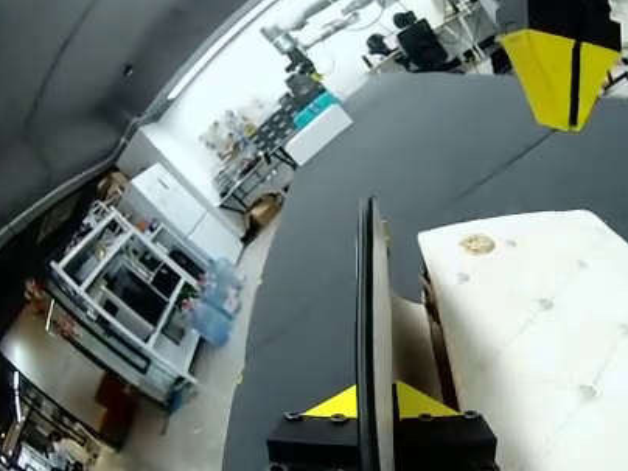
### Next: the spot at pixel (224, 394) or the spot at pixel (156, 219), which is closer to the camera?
The spot at pixel (224, 394)

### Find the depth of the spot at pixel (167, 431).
279 cm

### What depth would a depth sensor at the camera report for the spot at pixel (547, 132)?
33 cm

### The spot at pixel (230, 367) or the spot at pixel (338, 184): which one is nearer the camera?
The spot at pixel (338, 184)

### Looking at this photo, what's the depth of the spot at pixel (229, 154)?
562 cm

